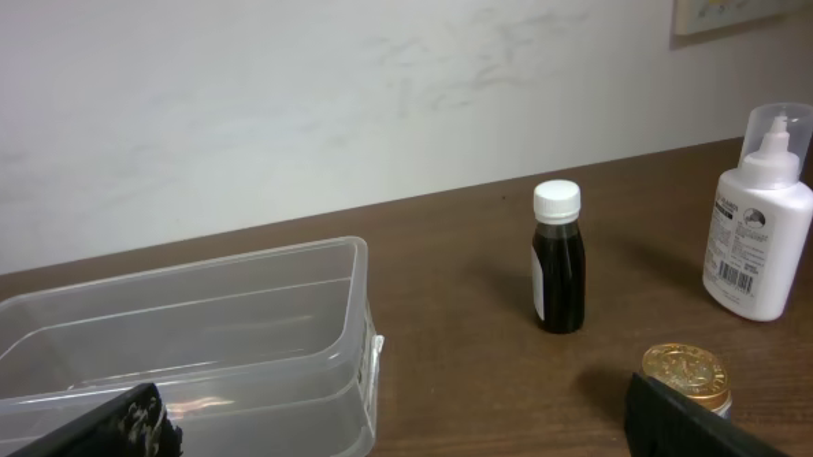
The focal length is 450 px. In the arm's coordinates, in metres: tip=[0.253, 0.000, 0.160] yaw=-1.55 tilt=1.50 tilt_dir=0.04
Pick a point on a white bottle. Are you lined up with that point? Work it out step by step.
White bottle: at (757, 216)
Where the gripper would land if lowered straight down: below the picture
Gap right in the picture ≈ 0.224 m
Gap up in the picture ≈ 0.186 m
Picture right, in the arm's axes = (cos(yaw), sin(yaw)) = (cos(-1.55), sin(-1.55)) = (0.021, -1.000)
Picture up, in the arm's axes = (-sin(yaw), cos(yaw)) = (1.000, 0.021)
Move = gap right × picture right + gap up × picture up = 0.224 × (0.021, -1.000) + 0.186 × (1.000, 0.021) = (0.191, -0.220) m
Target = tip + move = (0.253, 0.000) + (0.191, -0.220) = (0.444, -0.220) m
Length of the move = √(0.191² + (-0.220)²) = 0.291 m
Lined up (within 0.02 m)? 0.291 ≥ 0.02, so no
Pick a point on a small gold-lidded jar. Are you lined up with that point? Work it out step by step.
Small gold-lidded jar: at (685, 379)
Where the gripper would land if lowered straight down: below the picture
Gap right in the picture ≈ 0.133 m
Gap up in the picture ≈ 0.098 m
Picture right, in the arm's axes = (cos(yaw), sin(yaw)) = (cos(-1.55), sin(-1.55)) = (0.021, -1.000)
Picture up, in the arm's axes = (-sin(yaw), cos(yaw)) = (1.000, 0.021)
Move = gap right × picture right + gap up × picture up = 0.133 × (0.021, -1.000) + 0.098 × (1.000, 0.021) = (0.101, -0.131) m
Target = tip + move = (0.253, 0.000) + (0.101, -0.131) = (0.354, -0.131) m
Length of the move = √(0.101² + (-0.131)²) = 0.165 m
Lined up (within 0.02 m)? 0.165 ≥ 0.02, so no
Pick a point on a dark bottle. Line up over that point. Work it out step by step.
Dark bottle: at (560, 257)
Where the gripper would land if lowered straight down: below the picture
Gap right in the picture ≈ 0.107 m
Gap up in the picture ≈ 0.202 m
Picture right, in the arm's axes = (cos(yaw), sin(yaw)) = (cos(-1.55), sin(-1.55)) = (0.021, -1.000)
Picture up, in the arm's axes = (-sin(yaw), cos(yaw)) = (1.000, 0.021)
Move = gap right × picture right + gap up × picture up = 0.107 × (0.021, -1.000) + 0.202 × (1.000, 0.021) = (0.204, -0.103) m
Target = tip + move = (0.253, 0.000) + (0.204, -0.103) = (0.457, -0.103) m
Length of the move = √(0.204² + (-0.103)²) = 0.229 m
Lined up before moving (within 0.02 m)? 0.229 ≥ 0.02, so no
